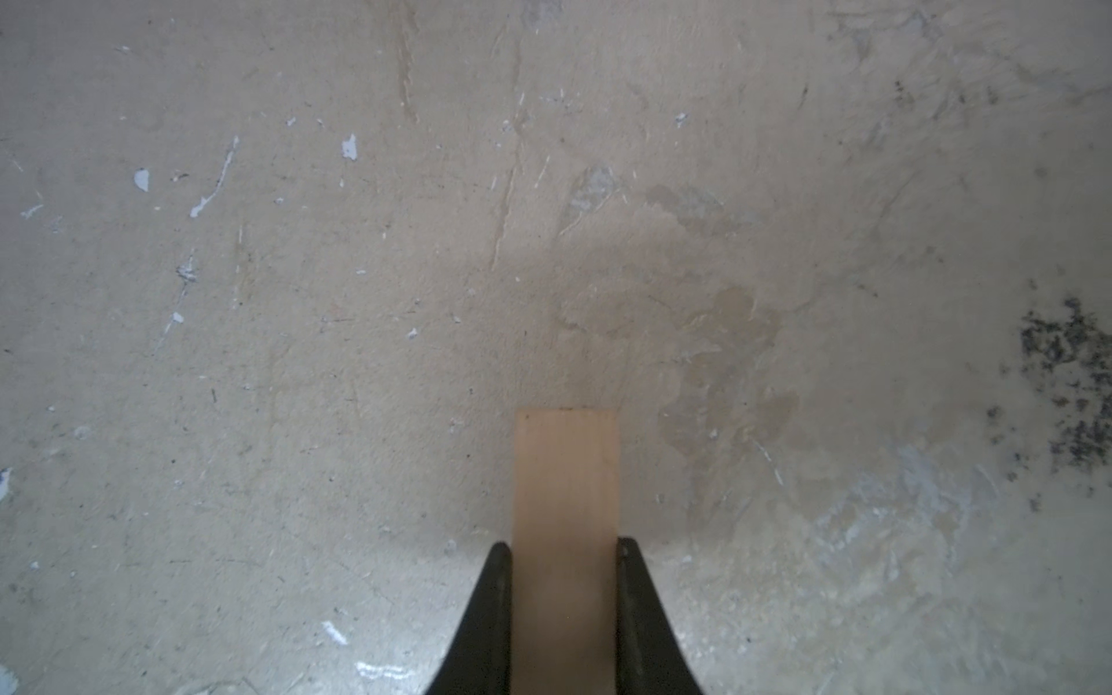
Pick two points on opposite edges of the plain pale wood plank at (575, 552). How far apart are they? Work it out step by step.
Physical span: about 2.2 cm
Endpoints: (512, 551), (615, 553)
Span in pixels = sqrt((615 - 512)^2 + (553 - 551)^2) = 103 px
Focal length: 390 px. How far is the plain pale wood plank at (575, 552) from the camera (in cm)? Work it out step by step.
Distance from the camera = focal length * physical span / span in pixels = 390 * 2.2 / 103 = 8.3 cm
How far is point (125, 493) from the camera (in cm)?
12.5
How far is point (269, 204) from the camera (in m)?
0.136
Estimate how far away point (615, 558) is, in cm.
8.5
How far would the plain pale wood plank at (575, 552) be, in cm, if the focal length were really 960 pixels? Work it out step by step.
Distance from the camera = focal length * physical span / span in pixels = 960 * 2.2 / 103 = 20.5 cm
